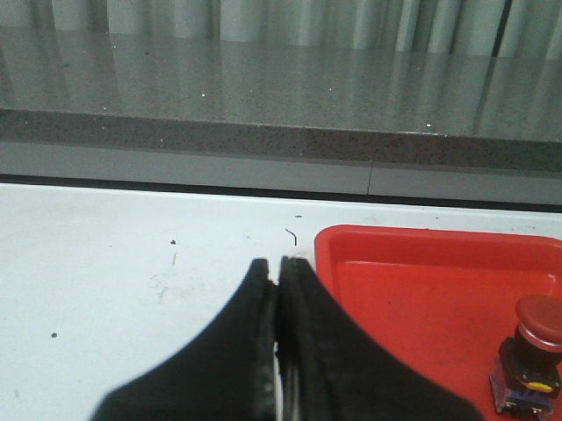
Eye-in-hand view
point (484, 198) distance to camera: 0.555 m
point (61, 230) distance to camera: 0.461 m
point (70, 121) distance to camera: 0.516 m
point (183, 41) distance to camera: 1.084 m
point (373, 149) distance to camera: 0.520 m
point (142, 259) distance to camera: 0.422 m
